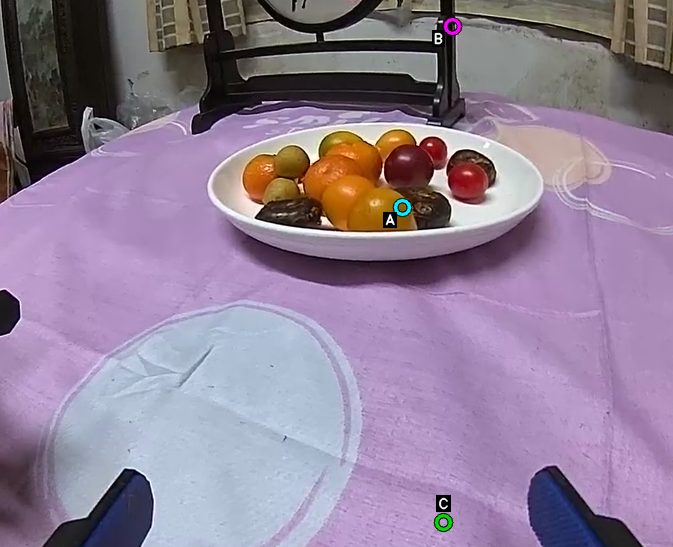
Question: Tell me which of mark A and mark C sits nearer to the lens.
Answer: mark C

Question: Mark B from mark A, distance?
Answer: approximately 0.355 m

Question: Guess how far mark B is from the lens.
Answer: approximately 0.467 m

